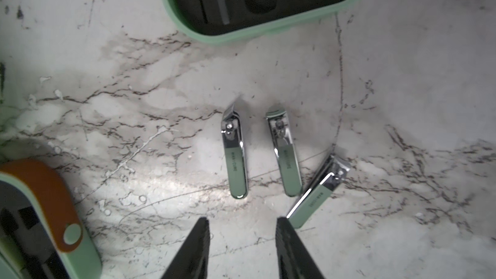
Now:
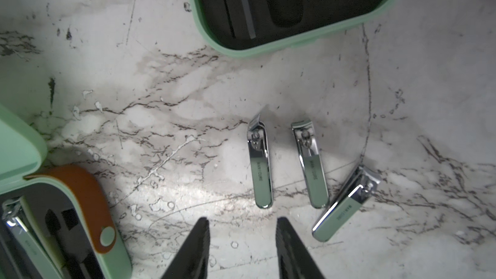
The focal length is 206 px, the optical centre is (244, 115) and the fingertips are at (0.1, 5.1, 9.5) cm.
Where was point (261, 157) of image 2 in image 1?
[235, 148]
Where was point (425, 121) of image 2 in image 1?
[392, 110]
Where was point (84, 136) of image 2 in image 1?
[42, 127]
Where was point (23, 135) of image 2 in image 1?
out of view
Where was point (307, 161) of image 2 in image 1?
[281, 151]
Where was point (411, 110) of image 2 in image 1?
[379, 100]
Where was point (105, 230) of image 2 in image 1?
[69, 228]
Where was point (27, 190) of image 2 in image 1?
out of view
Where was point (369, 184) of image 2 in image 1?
[340, 171]
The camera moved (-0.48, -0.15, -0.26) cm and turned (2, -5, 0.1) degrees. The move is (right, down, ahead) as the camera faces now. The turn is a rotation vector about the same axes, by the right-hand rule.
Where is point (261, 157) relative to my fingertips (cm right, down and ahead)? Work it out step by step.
In image 1: (235, 148)
Lens distortion: small
With the camera's turn undone = (235, 148) rotated by (-2, 5, -0.1) degrees = (253, 155)
Shift in x = 253 − 261 = -8 px, too small to triangulate
Depth ≈ 12.7 cm
Right of the camera ≈ 1.0 cm
Down from the camera ≈ 2.4 cm
From the fingertips = (right, down, depth) − fingertips = (1.0, 2.4, 12.7) − (0.1, 5.1, 9.5) = (0.9, -2.7, 3.2) cm
Between the fingers? no
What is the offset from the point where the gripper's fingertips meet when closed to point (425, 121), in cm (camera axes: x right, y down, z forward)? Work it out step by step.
In image 1: (392, 110)
Lens distortion: small
With the camera's turn undone = (392, 110) rotated by (-2, 5, -0.1) degrees = (421, 117)
Shift in x = 421 − 425 = -4 px, too small to triangulate
Depth ≈ 12.3 cm
Right of the camera = (x − centre x) × depth / focal length = (425 − 244) × 12.3 / 206 = 10.8 cm
Down from the camera = (y − centre y) × depth / focal length = (121 − 115) × 12.3 / 206 = 0.4 cm
From the fingertips = (right, down, depth) − fingertips = (10.8, 0.4, 12.3) − (0.1, 5.1, 9.5) = (10.7, -4.7, 2.8) cm
Between the fingers? no
